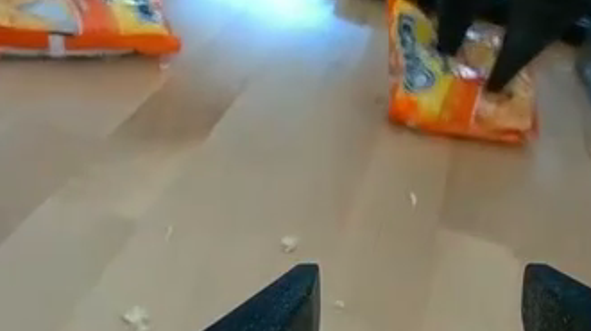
Q: What does the arm have to do, in the gripper's frame, to bring its fingertips to the red-and-yellow Maruchan packet at (70, 2)?
A: 0.202 m to the left, 0.039 m up, 0.294 m forward
